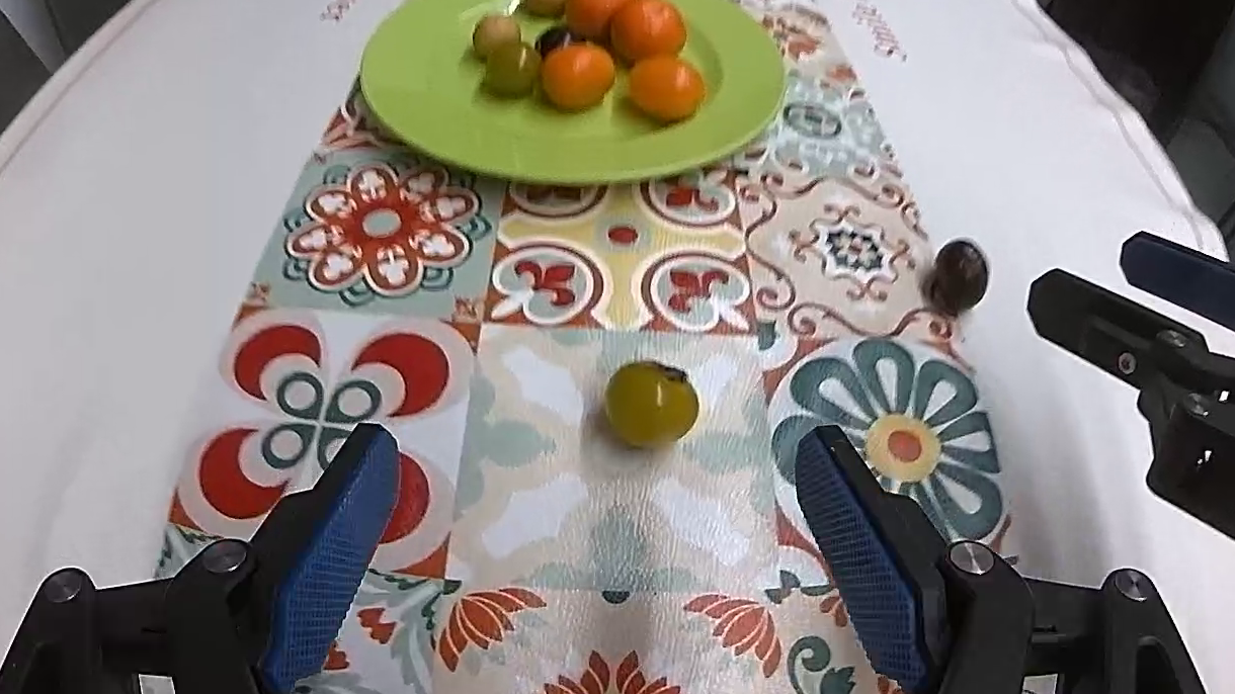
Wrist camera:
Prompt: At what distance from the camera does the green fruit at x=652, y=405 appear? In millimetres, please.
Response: 178

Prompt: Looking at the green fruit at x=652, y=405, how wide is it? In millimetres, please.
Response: 28

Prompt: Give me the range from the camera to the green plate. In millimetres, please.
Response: 302

